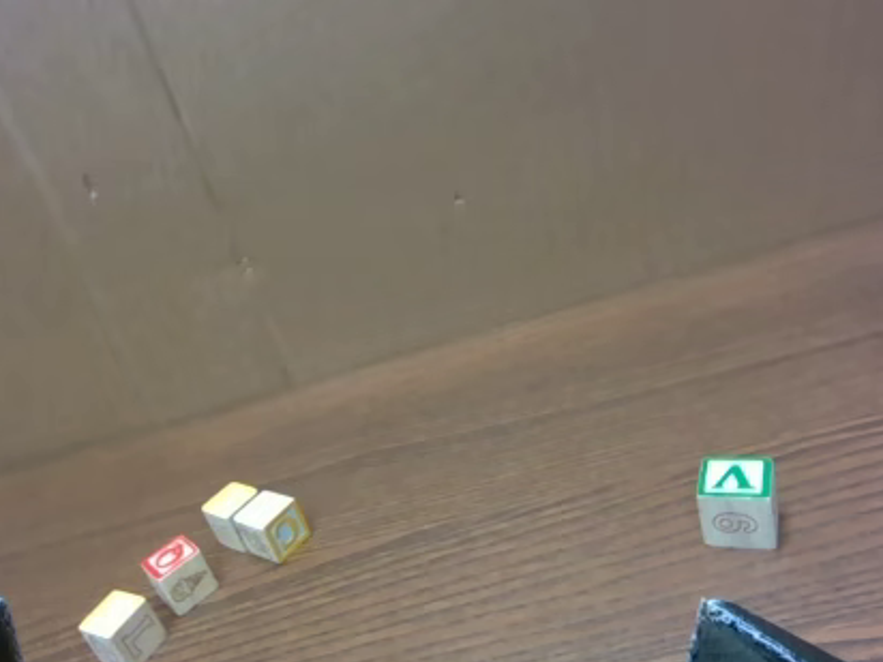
* **the printed pale block located at <181, 579> depth (from camera):** 16 inches
* **the white block located at <273, 523> z-depth:** 17 inches
